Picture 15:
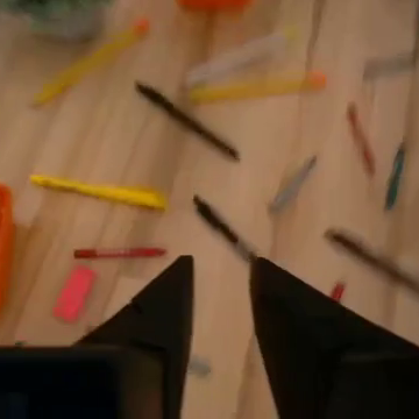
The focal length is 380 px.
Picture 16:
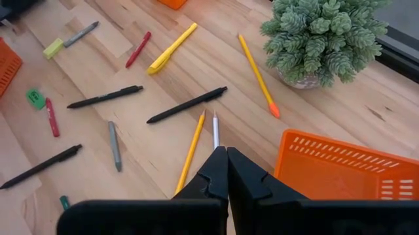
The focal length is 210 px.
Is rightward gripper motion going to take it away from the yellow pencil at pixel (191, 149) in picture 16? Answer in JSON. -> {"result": true}
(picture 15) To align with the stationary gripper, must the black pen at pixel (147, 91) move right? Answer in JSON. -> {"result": true}
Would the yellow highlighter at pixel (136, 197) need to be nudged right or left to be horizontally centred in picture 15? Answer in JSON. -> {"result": "right"}
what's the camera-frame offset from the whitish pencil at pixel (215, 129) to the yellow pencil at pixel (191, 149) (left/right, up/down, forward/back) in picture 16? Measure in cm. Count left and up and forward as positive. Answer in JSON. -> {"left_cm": 3.5, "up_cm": -3.1, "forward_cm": -0.6}
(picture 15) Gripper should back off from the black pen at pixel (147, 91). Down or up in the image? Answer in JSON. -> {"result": "down"}
